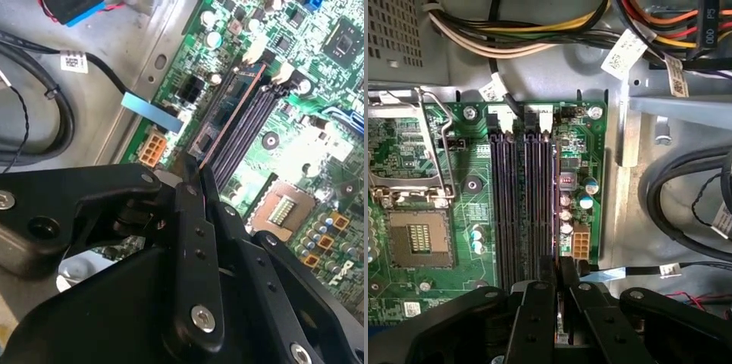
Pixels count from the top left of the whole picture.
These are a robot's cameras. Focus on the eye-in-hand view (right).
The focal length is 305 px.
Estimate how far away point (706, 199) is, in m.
0.203
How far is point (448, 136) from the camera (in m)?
0.177
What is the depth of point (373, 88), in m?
0.145
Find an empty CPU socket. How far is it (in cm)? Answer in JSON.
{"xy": [419, 235], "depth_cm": 19.8}
